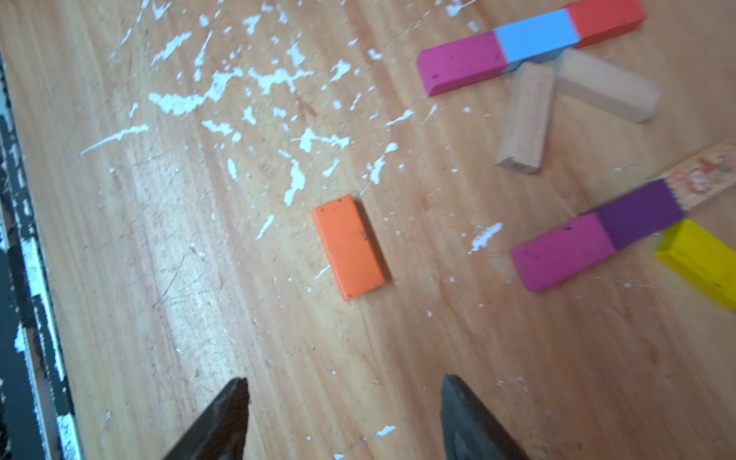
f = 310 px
- Tell me if pixel 234,447 is beyond 0.2m from the camera. (Y/N)
- N
- Tell me if pixel 374,379 is beyond 0.086m from the camera. (Y/N)
- Y
- Tell me if pixel 503,297 is beyond 0.1m from the camera. (Y/N)
- Y
- Tell me if pixel 497,449 is beyond 0.051m from the camera. (Y/N)
- Y
- Tell me if pixel 452,198 is beyond 0.54m from the camera. (Y/N)
- N
